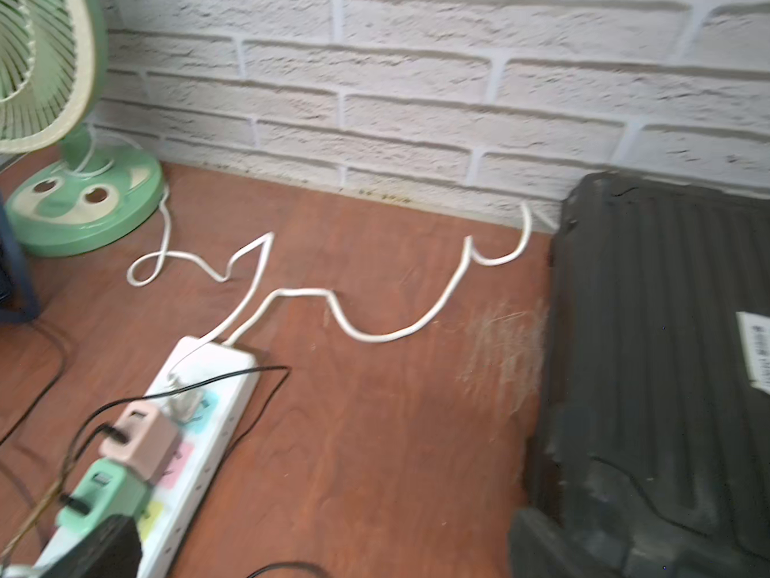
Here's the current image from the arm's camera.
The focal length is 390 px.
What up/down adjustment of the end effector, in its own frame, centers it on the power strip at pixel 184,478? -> Down by 0.136 meters.
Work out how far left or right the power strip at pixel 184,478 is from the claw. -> Left by 0.110 meters.
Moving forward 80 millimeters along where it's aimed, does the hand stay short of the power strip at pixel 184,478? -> Yep.
